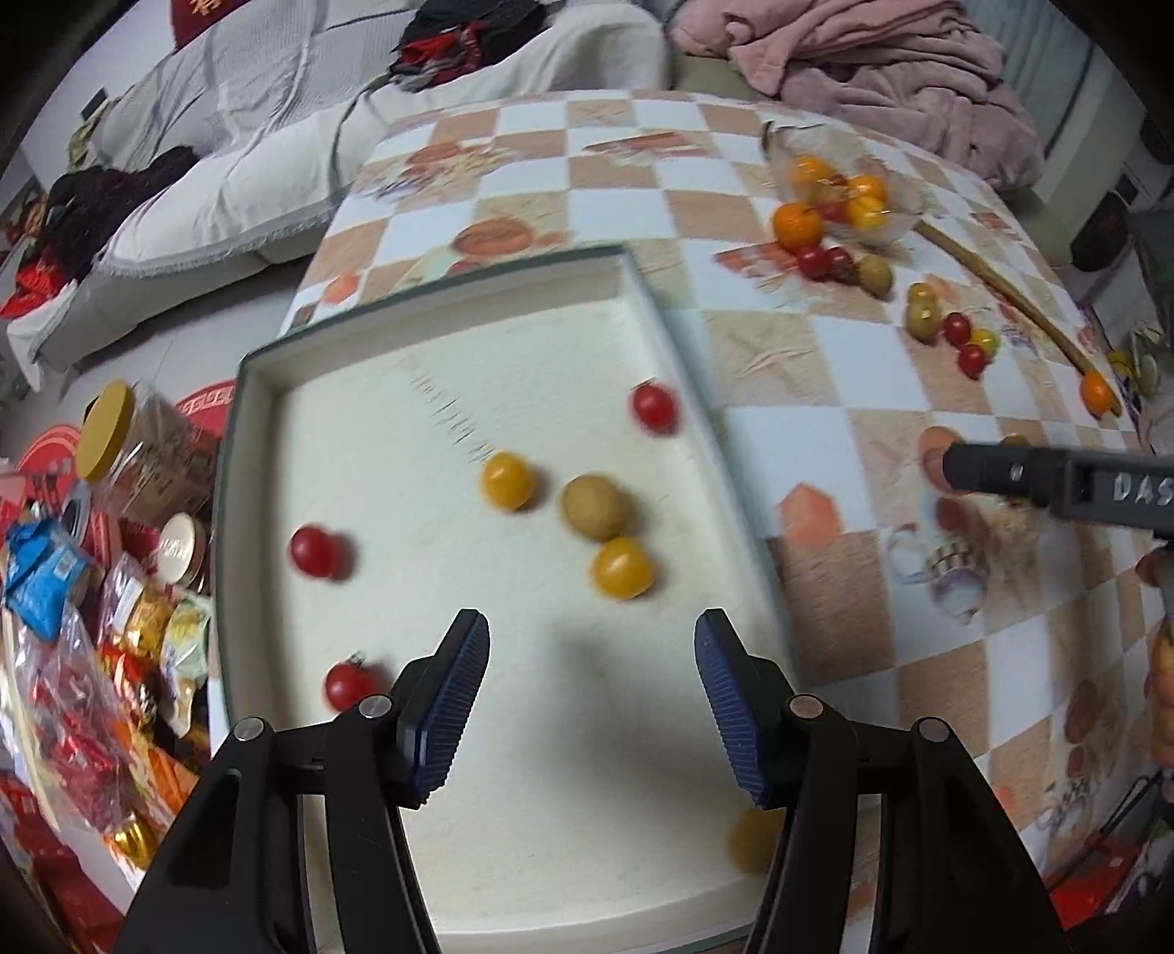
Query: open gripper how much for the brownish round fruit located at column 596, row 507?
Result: 2.6 cm wide.
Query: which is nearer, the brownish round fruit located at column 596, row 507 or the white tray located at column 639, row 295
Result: The brownish round fruit, it seems.
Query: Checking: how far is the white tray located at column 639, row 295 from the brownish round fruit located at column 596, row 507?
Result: roughly 10.5 cm
